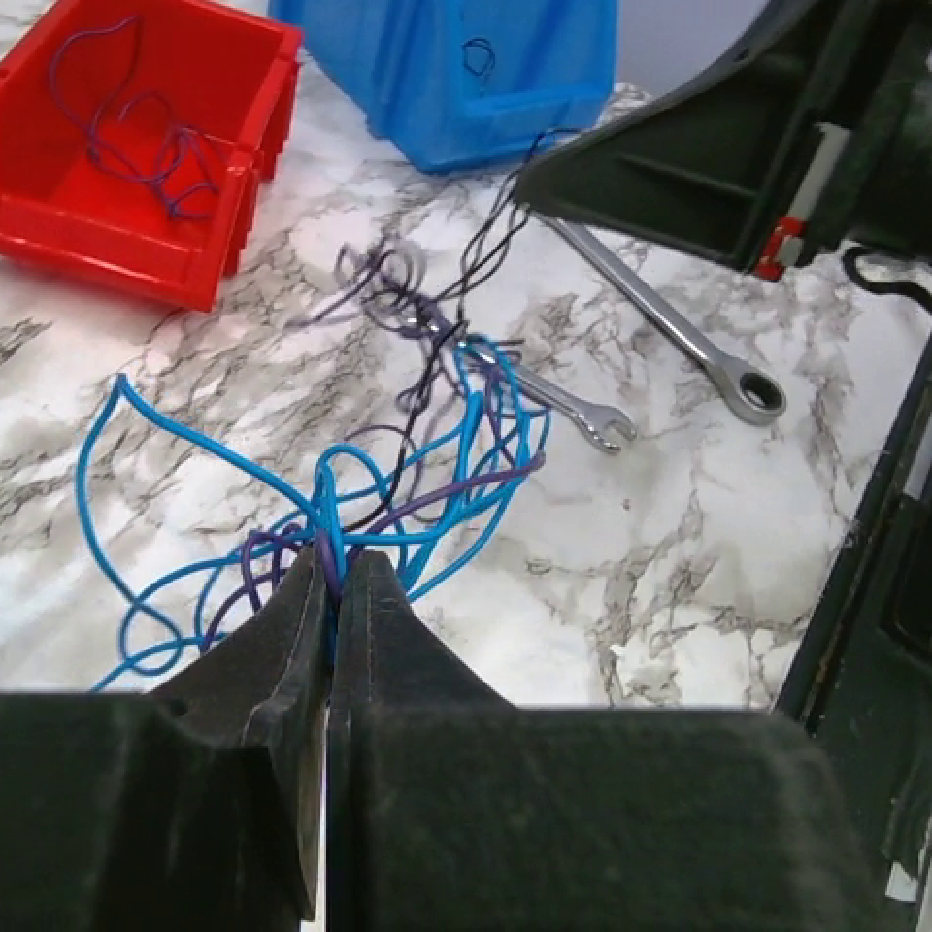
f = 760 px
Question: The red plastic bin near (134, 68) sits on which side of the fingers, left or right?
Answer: left

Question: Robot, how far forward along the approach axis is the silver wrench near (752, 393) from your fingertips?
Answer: 25.6cm

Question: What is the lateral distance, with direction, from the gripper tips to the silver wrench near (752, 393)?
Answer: right: 23.6cm

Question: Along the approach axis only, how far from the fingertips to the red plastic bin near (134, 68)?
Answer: 38.2cm

